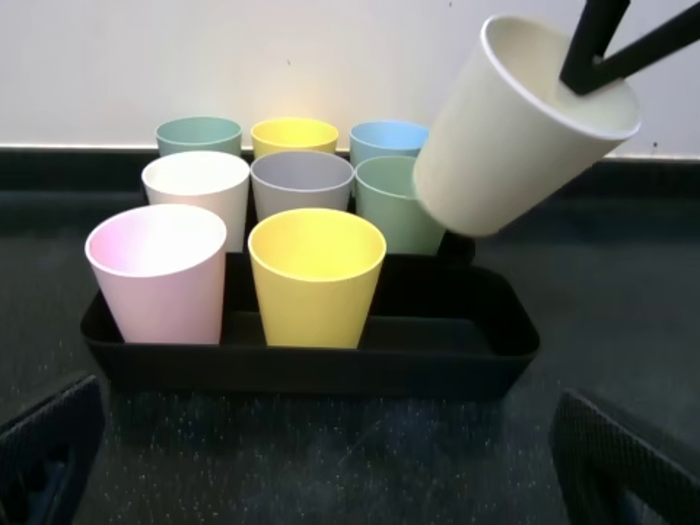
[request] In image coordinates where y increases downward, which object has the bigger y value: the white cup at <521, 133> or the pink cup at <155, 248>?
(A) the white cup (B) the pink cup
[reply] B
[request] In the camera image, which one lacks the other on its right side: the yellow cup at <317, 247> or the white cup at <521, 133>?
(A) the white cup (B) the yellow cup
[reply] A
[request] Which would a vertical shutter slit moving right-to-left across the frame expose first, the pink cup at <155, 248> or the white cup at <521, 133>?
(A) the white cup (B) the pink cup
[reply] A
[request] In image pixel coordinates, with x growing rightward, does the yellow cup at <317, 247> have a larger x value than the pink cup at <155, 248>?
(A) yes (B) no
[reply] A
[request] If y increases upward from the bottom of the image, is the y of the yellow cup at <317, 247> minus the y of the white cup at <521, 133> negative or positive?
(A) negative (B) positive
[reply] A
